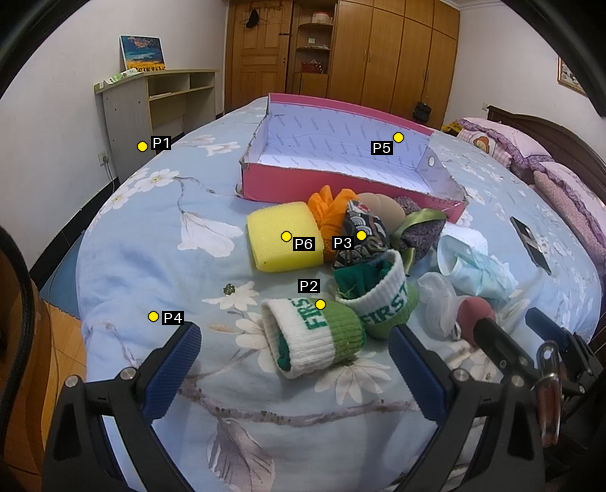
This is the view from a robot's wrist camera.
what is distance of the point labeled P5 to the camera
The camera sees the point labeled P5 at a depth of 318 mm.

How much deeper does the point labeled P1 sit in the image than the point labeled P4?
Along the optical axis, the point labeled P1 is offset behind the point labeled P4 by 885 mm.

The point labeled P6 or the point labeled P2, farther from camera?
For the point labeled P6 versus the point labeled P2, the deeper object is the point labeled P6.

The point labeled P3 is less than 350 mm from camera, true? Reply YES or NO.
YES

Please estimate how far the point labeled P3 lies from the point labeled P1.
Between the point labeled P3 and the point labeled P1, the distance is 1427 mm.

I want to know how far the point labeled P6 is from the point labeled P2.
Straight-line distance, the point labeled P6 to the point labeled P2: 67 mm.

